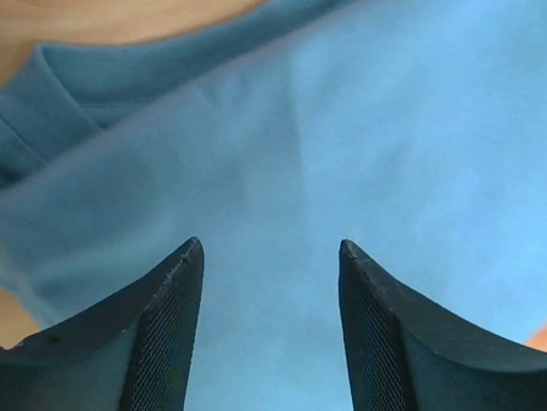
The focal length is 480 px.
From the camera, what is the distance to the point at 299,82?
17.1cm

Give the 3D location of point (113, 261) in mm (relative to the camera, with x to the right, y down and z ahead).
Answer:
(-51, 18, 153)

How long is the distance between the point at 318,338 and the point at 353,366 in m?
0.078

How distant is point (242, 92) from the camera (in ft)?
0.529

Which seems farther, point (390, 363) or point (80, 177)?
point (80, 177)

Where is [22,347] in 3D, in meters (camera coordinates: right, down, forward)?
(-0.037, 0.021, 0.071)

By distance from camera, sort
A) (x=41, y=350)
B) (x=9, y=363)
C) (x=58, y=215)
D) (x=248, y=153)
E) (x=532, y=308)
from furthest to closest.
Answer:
(x=532, y=308) > (x=248, y=153) > (x=58, y=215) > (x=41, y=350) > (x=9, y=363)

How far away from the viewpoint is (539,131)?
22.8 cm

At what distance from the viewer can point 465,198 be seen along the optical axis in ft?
0.716

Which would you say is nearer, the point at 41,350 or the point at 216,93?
the point at 41,350

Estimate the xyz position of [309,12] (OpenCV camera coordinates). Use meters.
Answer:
(0.014, -0.075, 0.183)

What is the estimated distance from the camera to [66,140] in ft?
0.508

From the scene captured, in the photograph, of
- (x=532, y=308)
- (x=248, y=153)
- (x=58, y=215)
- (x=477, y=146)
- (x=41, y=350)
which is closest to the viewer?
(x=41, y=350)

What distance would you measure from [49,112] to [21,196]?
31 mm

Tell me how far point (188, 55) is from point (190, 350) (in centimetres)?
10.0

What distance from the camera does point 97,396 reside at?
0.062 meters

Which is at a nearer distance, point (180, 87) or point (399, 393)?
point (399, 393)

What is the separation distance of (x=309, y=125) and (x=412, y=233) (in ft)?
0.233

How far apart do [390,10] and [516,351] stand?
15.1cm

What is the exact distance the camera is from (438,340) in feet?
0.258

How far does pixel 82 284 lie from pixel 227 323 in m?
0.054

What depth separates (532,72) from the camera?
0.227 metres

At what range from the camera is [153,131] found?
0.149 meters
